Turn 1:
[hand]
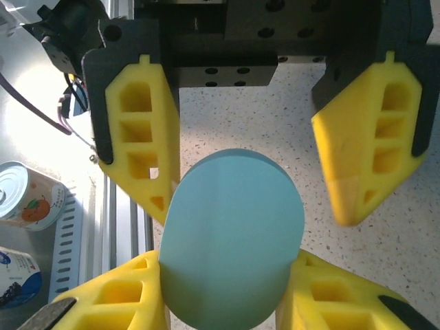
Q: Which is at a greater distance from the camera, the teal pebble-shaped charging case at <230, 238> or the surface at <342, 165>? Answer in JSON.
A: {"answer": "surface at <342, 165>"}
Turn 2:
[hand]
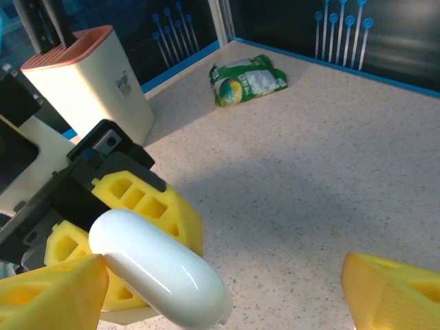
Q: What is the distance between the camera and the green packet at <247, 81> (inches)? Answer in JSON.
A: {"answer_in": 22.2}
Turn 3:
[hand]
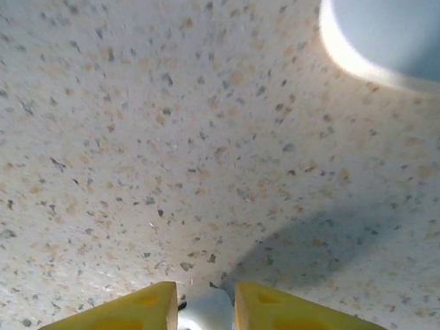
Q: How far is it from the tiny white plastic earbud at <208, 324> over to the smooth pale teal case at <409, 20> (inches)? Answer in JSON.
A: {"answer_in": 4.0}
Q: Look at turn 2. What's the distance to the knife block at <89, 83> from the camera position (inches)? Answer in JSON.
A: {"answer_in": 16.6}
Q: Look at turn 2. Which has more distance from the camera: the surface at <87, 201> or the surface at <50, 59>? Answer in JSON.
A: {"answer": "surface at <50, 59>"}
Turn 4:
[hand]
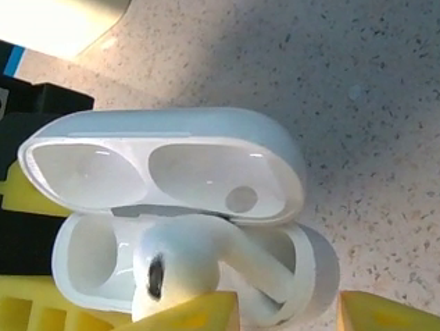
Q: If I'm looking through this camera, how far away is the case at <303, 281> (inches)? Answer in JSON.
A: {"answer_in": 4.0}
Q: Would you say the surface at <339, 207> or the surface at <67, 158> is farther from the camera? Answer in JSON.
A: {"answer": "surface at <339, 207>"}
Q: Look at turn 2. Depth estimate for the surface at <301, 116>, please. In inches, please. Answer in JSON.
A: {"answer_in": 19.6}
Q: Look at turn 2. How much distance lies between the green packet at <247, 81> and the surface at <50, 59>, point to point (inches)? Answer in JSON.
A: {"answer_in": 14.1}
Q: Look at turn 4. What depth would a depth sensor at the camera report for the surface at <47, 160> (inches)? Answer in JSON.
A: {"answer_in": 4.4}
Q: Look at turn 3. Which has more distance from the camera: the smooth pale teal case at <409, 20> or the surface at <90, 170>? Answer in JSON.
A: {"answer": "surface at <90, 170>"}
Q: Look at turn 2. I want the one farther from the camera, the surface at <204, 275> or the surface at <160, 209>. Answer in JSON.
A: {"answer": "surface at <160, 209>"}
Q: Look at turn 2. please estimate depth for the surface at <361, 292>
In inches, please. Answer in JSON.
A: {"answer_in": 3.2}
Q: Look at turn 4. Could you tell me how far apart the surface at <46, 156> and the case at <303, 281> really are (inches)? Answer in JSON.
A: {"answer_in": 2.2}
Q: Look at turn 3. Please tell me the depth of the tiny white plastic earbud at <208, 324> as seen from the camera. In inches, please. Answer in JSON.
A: {"answer_in": 4.3}
